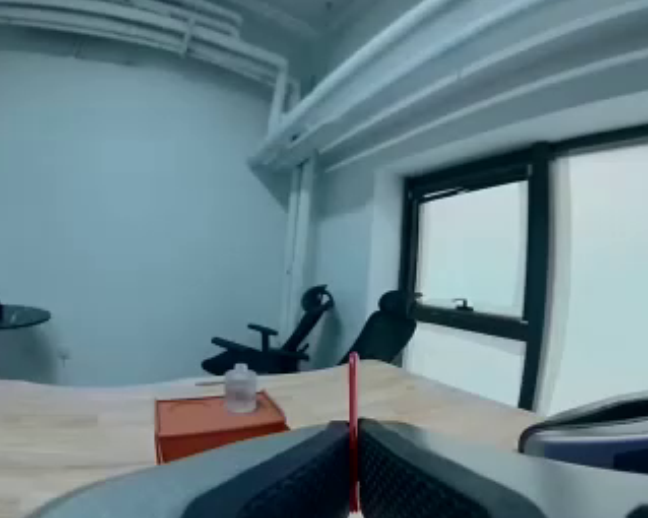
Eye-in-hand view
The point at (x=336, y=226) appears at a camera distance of 224 centimeters.
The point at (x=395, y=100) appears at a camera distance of 148 centimeters.
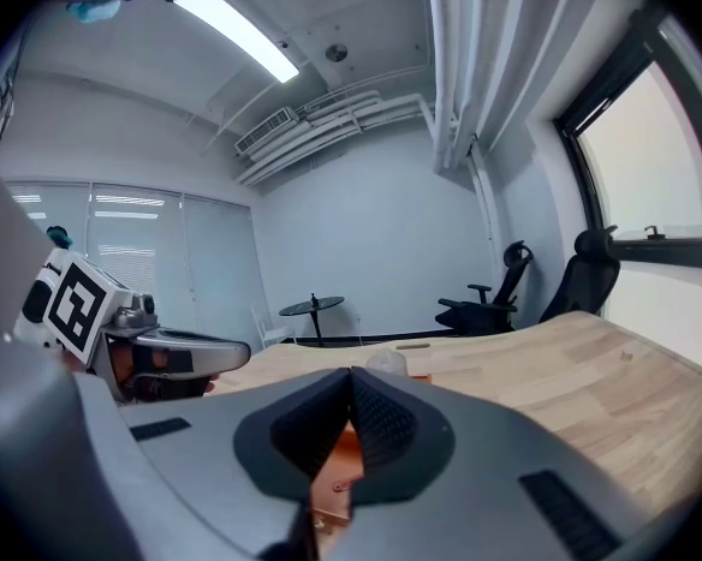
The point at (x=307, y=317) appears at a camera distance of 262 centimeters.
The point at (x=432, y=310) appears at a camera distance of 204 centimeters.
